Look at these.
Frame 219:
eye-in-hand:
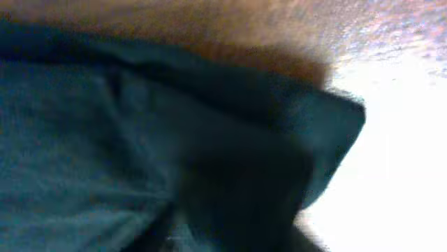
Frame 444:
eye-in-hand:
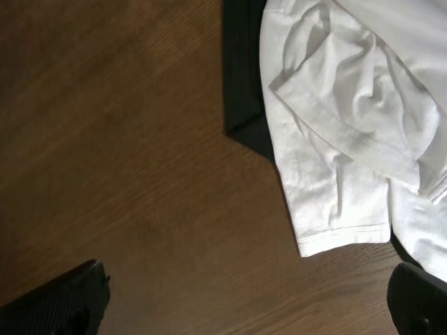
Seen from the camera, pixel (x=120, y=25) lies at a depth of 28.6 centimeters.
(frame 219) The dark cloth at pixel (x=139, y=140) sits 9.3 centimeters from the camera.
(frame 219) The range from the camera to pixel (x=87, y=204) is 11.2 centimeters.
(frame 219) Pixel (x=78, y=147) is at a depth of 9.8 centimeters.
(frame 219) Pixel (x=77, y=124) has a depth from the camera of 9.5 centimeters.
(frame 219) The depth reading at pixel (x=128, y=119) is 9.1 centimeters.
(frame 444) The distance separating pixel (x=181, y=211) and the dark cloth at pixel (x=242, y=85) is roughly 13.4 centimeters.
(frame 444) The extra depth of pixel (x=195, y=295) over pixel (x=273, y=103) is 4.5 centimeters.
